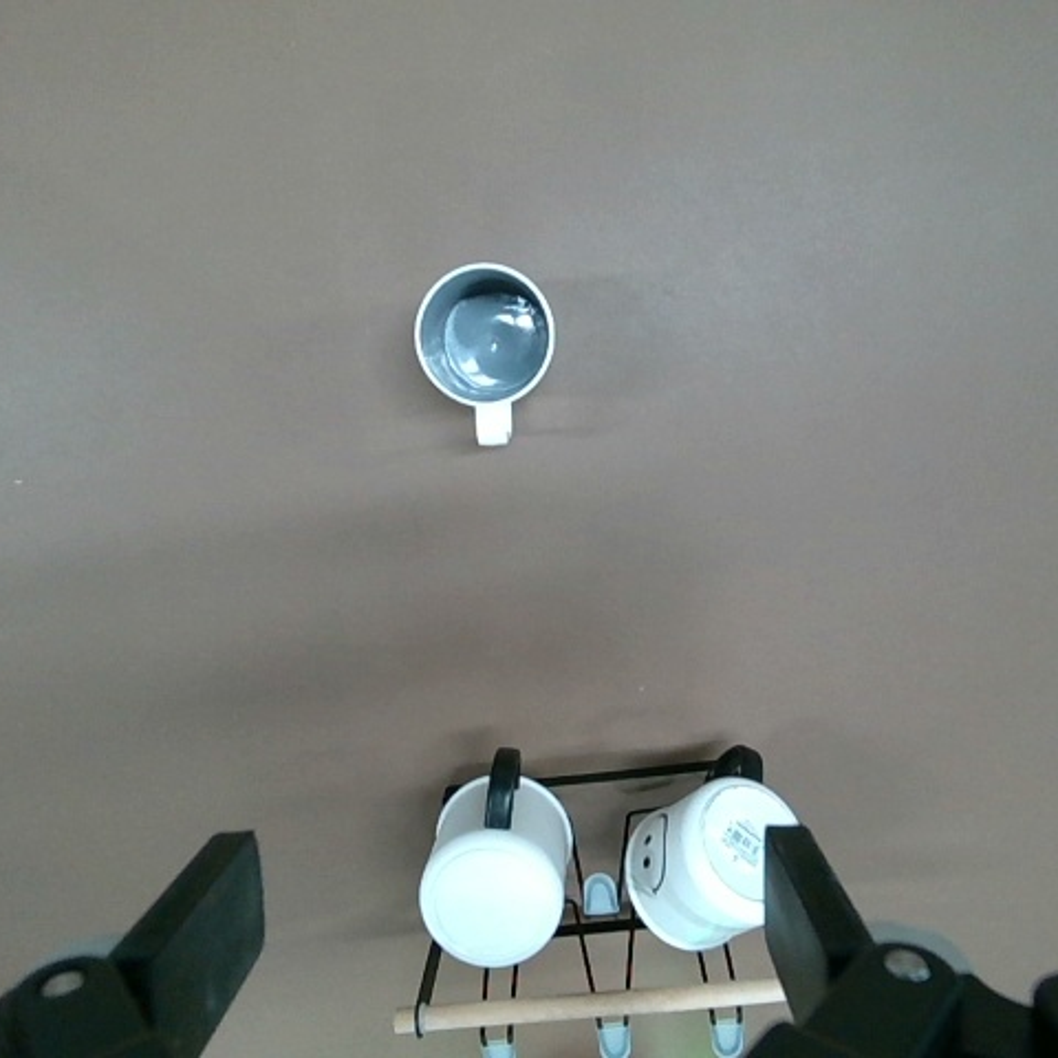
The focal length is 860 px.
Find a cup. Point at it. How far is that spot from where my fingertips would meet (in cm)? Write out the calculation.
Where the fingertips would meet: pixel (513, 843), depth ≈ 16.4 cm
Cup: pixel (492, 880), depth ≈ 44.0 cm
Ahead = object depth - fingertip depth = 44.0 - 16.4 = 27.6 cm
Right of the fingertips ≈ -2.9 cm
Down from the fingertips ≈ 12.0 cm
Distance = √(ahead² + right² + down²) = √(27.6² + (-2.9)² + 12.0²) = 30.2 cm
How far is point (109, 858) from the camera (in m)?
0.666
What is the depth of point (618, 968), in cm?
63.9
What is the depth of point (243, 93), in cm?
56.4
